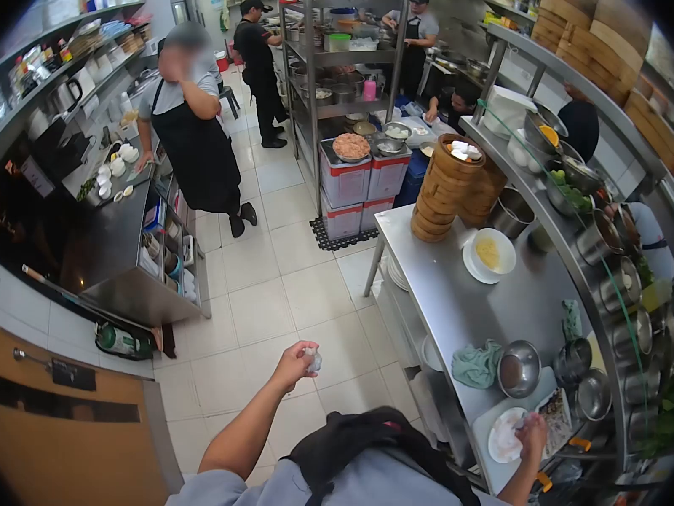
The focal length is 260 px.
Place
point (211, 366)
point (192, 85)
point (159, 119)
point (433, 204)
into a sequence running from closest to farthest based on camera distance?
point (433, 204), point (192, 85), point (159, 119), point (211, 366)

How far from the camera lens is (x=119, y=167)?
1098 millimetres

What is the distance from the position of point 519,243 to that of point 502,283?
233mm

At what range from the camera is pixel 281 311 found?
159.4 centimetres

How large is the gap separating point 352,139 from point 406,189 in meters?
0.55

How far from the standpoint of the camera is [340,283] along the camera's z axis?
1.70m

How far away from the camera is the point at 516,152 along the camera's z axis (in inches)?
21.35

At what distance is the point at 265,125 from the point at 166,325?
6.263 feet

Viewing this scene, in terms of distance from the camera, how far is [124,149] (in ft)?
3.92

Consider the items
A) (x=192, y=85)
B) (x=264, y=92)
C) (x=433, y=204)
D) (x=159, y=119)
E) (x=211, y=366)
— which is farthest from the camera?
(x=264, y=92)

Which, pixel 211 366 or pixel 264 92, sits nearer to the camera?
pixel 211 366

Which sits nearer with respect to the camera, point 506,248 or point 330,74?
point 506,248

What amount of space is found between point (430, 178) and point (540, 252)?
2.198 feet

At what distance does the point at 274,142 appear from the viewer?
2.27 metres

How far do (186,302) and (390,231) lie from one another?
1.27 m

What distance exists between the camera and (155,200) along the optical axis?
3.686ft

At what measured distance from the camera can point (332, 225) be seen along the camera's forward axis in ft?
5.55

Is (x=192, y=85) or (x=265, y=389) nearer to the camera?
(x=265, y=389)

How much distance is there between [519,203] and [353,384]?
4.163 feet

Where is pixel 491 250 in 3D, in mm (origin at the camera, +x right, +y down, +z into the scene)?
(561, -11, 822)

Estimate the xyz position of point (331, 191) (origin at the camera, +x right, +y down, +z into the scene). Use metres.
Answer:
(-0.034, -0.363, 1.505)

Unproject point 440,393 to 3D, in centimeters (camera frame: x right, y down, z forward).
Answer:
(42.9, 57.6, 89.4)

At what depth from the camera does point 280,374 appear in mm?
516
